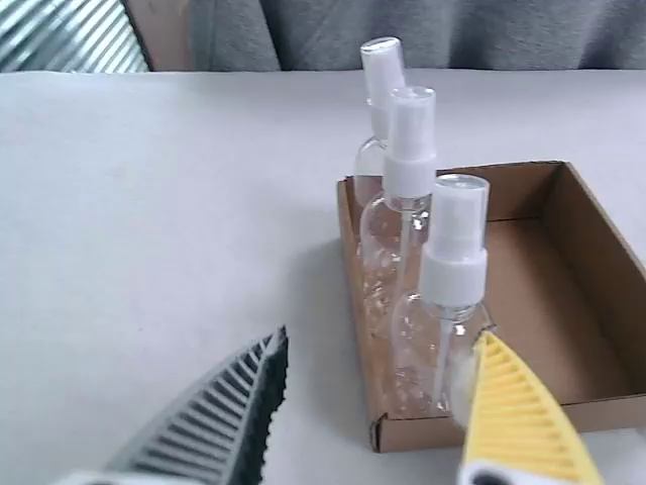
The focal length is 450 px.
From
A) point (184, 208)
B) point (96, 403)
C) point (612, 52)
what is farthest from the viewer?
point (612, 52)

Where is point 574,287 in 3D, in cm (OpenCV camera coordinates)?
(16.6, 2.9, 30.4)

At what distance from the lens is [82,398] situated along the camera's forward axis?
0.269 m

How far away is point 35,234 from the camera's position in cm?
35.6

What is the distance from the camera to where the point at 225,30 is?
52.2cm

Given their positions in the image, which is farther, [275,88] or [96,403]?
[275,88]

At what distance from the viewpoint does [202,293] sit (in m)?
0.313

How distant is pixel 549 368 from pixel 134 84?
46.8 cm

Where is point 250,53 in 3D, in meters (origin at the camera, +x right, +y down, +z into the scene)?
(-0.086, -0.222, 0.531)

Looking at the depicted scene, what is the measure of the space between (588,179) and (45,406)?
0.408 metres

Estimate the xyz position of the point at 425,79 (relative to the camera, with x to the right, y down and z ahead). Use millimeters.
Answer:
(103, -169, 469)

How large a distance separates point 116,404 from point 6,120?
1.180 feet

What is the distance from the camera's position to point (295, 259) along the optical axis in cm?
32.7

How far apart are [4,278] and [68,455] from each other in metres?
0.147

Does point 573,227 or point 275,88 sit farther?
point 275,88

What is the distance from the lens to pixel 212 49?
21.25 inches

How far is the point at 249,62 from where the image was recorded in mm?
534

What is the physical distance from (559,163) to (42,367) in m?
0.356

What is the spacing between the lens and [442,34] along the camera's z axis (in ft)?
1.642

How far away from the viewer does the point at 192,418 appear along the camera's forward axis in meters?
0.082

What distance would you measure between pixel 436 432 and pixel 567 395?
0.091 metres

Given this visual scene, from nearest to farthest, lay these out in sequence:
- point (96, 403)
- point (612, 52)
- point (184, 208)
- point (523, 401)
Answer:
point (523, 401) < point (96, 403) < point (184, 208) < point (612, 52)

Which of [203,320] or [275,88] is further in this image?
[275,88]
